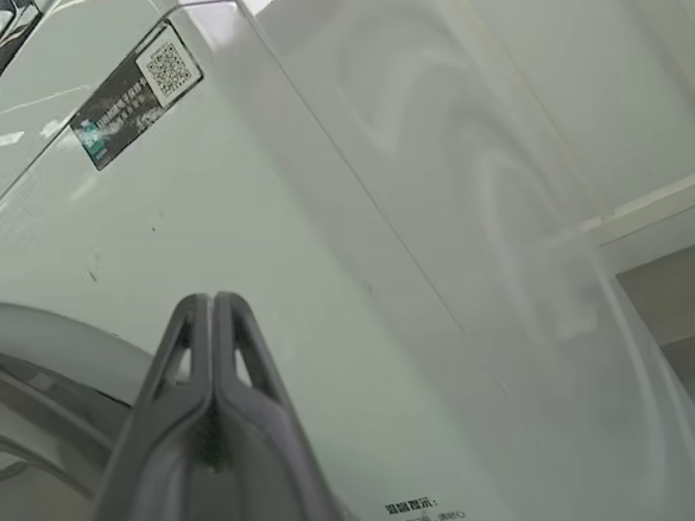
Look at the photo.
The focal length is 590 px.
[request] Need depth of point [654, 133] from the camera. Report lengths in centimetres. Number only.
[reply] 98.0
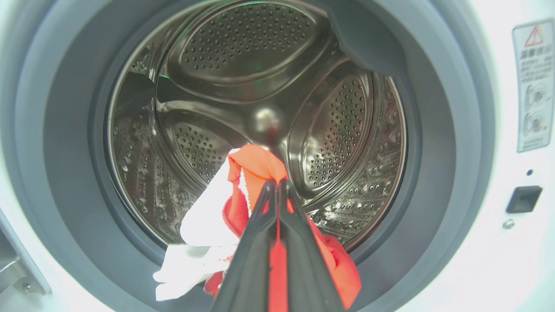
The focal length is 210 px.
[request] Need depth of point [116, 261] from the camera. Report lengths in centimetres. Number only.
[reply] 18.8
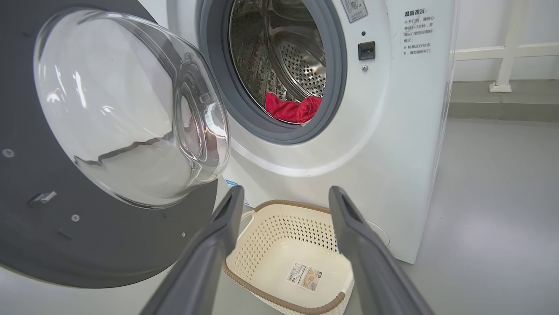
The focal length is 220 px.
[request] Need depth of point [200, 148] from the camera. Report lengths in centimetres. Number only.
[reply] 32.1
